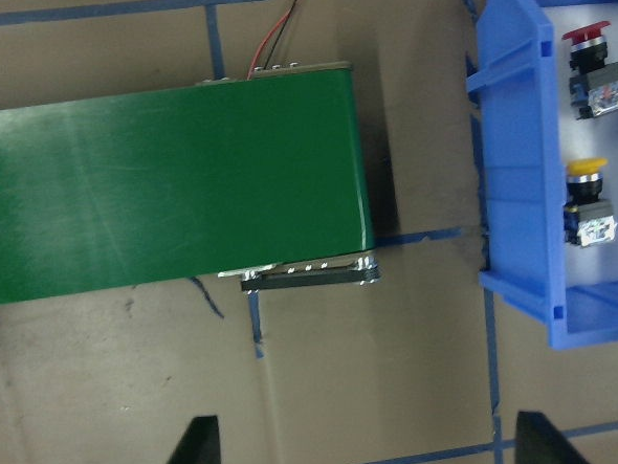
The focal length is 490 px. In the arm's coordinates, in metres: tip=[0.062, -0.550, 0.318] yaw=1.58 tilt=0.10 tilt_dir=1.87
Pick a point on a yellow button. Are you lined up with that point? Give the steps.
Yellow button: pixel (586, 166)
Where the gripper would land: (311, 281)
Offset right in the image ≈ 0.256 m
Offset up in the image ≈ 0.107 m
Image right, in the arm's axes = (cos(yaw), sin(yaw)) = (cos(1.58), sin(1.58)) = (-0.009, 1.000)
Image up, in the arm's axes = (-sin(yaw), cos(yaw)) = (-1.000, -0.009)
Move = offset right × image right + offset up × image up = 0.256 × (-0.009, 1.000) + 0.107 × (-1.000, -0.009) = (-0.109, 0.255) m
New position = tip + move = (0.062, -0.550) + (-0.109, 0.255) = (-0.047, -0.295) m
Distance to move = √((-0.109)² + 0.255²) = 0.277 m
Lined up (within 0.02 m)? 0.277 ≥ 0.02, so no
